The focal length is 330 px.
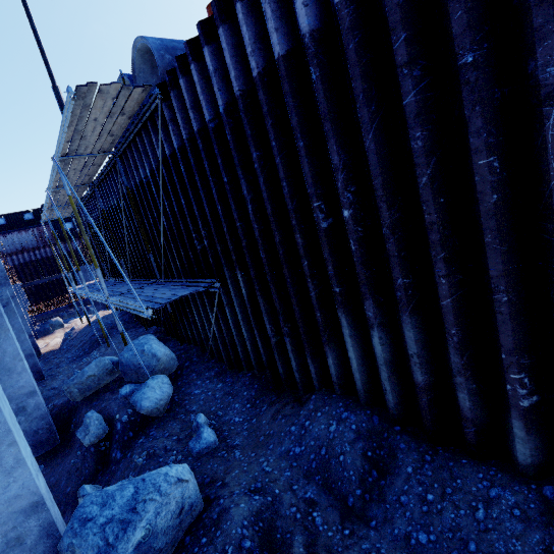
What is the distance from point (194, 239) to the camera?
308 inches

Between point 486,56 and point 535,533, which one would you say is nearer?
point 486,56

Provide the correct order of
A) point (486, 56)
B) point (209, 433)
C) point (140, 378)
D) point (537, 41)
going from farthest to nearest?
1. point (140, 378)
2. point (209, 433)
3. point (486, 56)
4. point (537, 41)

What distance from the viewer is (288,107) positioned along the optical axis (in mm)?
4059

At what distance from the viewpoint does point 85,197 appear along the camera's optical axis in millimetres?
14610

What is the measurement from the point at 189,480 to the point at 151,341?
5179 mm

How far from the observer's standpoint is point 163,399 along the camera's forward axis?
7.39 metres

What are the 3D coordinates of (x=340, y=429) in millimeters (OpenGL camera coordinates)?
(907, -2160, -4655)

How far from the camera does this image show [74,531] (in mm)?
3907

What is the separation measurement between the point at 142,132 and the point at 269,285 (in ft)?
16.7

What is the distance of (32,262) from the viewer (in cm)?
3606

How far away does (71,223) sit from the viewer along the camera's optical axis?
40249 millimetres

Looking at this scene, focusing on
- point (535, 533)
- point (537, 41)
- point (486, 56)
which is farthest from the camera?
point (535, 533)

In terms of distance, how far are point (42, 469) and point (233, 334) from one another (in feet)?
17.9

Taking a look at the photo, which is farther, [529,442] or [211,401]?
[211,401]

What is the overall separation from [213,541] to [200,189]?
220 inches

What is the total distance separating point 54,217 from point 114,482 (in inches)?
658

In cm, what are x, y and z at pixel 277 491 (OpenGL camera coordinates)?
(1, -285, -440)

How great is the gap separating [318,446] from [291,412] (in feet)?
3.25

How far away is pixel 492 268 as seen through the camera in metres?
2.87

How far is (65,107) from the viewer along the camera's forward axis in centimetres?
597

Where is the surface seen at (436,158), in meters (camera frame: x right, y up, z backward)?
(1.49, 1.11, -2.99)

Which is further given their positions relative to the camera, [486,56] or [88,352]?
[88,352]
